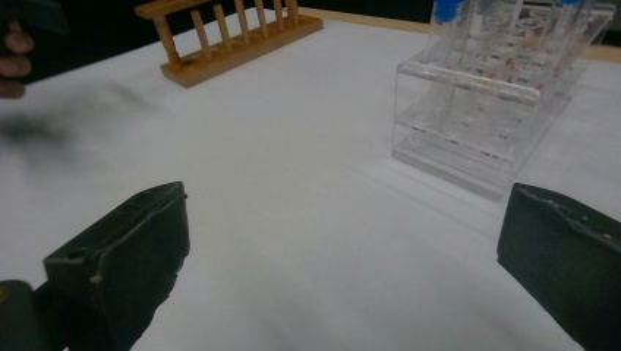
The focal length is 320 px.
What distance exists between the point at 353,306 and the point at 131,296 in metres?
0.120

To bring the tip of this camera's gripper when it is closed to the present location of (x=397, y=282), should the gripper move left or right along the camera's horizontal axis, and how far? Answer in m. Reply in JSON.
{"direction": "right", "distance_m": 0.037}

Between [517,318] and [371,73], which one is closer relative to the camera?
[517,318]

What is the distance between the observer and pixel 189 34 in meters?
0.546

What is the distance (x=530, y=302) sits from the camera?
151 mm

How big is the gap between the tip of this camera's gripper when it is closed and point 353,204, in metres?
0.104

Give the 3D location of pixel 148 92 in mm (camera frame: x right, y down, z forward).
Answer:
(-198, -103, 390)

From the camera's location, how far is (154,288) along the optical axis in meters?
0.071

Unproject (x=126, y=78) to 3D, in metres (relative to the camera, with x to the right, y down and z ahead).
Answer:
(-0.252, -0.135, 0.435)

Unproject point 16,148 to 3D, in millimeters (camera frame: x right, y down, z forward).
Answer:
(-301, -29, 325)

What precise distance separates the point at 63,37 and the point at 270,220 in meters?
0.512

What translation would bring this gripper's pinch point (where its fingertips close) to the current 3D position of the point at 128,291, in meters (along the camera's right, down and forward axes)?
(-0.045, 0.015, -0.049)

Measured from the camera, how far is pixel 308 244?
0.193 m

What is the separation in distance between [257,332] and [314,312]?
0.030 metres

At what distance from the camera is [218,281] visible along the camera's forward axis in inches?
7.14

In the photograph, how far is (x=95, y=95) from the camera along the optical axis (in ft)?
1.319

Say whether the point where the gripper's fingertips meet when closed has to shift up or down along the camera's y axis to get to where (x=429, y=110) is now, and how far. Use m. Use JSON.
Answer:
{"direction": "up", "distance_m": 0.051}

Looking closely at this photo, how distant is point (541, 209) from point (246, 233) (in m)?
0.165

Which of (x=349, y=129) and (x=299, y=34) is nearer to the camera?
(x=349, y=129)

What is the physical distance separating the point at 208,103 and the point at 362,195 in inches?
8.60

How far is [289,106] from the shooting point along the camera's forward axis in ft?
1.059

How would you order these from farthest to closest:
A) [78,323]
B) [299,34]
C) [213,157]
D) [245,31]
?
1. [299,34]
2. [245,31]
3. [213,157]
4. [78,323]

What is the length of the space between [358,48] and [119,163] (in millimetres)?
311

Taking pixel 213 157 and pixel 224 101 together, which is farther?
pixel 224 101

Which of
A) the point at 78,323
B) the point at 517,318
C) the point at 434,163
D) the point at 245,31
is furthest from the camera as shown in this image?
the point at 245,31

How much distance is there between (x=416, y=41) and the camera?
0.412 metres

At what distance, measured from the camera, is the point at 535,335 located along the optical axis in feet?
0.459
